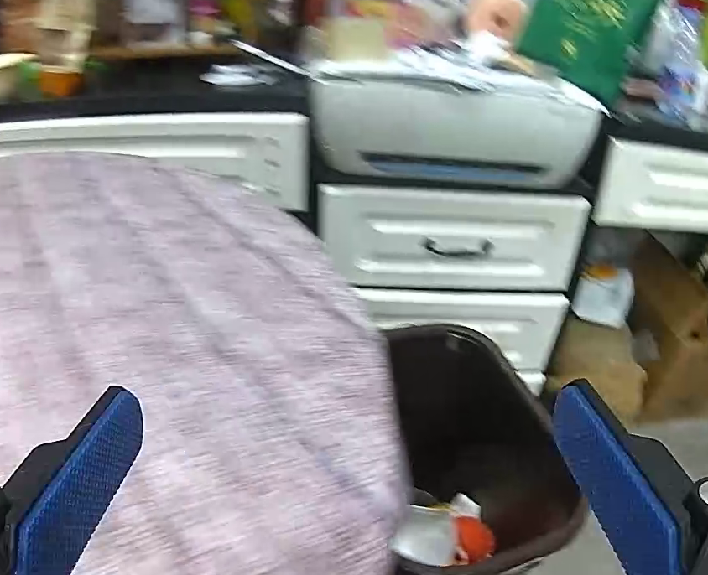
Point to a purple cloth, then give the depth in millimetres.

[53, 308], 313 mm

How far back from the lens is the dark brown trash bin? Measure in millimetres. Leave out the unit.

597

